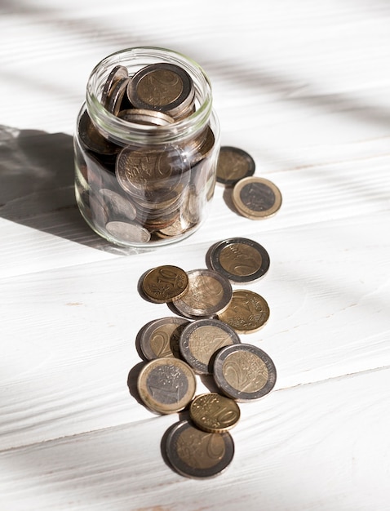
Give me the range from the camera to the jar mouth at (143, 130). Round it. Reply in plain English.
The jar mouth at (143, 130) is at a depth of 40 cm.
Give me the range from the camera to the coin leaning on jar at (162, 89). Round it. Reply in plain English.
The coin leaning on jar at (162, 89) is at a depth of 42 cm.
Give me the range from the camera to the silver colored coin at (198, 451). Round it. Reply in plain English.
The silver colored coin at (198, 451) is at a depth of 40 cm.
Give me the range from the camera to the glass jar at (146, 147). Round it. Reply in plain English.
The glass jar at (146, 147) is at a depth of 41 cm.
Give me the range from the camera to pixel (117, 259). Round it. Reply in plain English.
Pixel (117, 259) is at a depth of 45 cm.
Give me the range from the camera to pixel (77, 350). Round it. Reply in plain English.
Pixel (77, 350) is at a depth of 42 cm.
